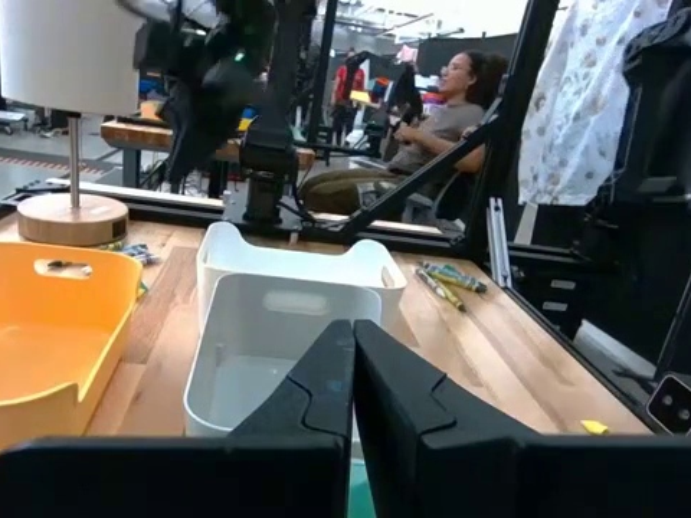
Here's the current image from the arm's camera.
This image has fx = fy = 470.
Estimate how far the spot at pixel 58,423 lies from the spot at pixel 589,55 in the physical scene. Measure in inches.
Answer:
110.9
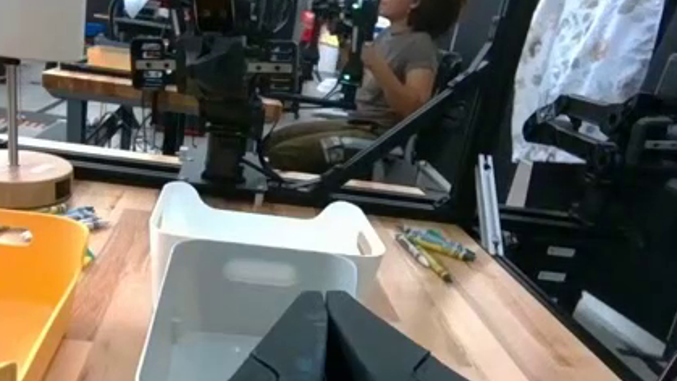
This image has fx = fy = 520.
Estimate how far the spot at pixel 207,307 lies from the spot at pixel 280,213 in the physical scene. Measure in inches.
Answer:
12.6
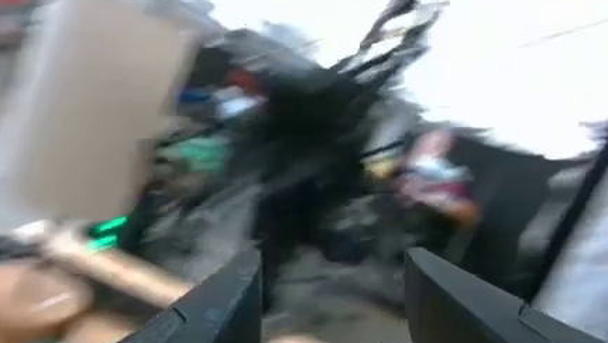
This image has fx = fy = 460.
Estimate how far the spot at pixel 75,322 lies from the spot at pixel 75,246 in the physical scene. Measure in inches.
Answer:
8.4
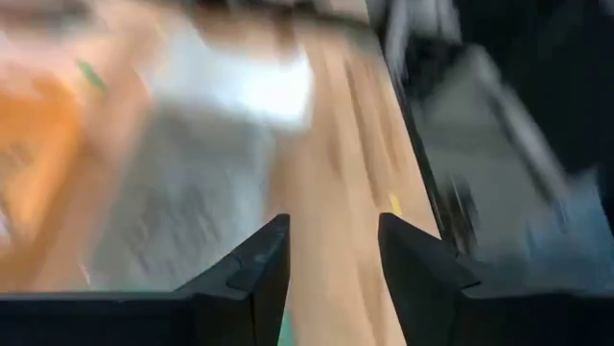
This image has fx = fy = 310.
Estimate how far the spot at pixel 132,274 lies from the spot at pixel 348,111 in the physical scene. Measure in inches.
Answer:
15.3
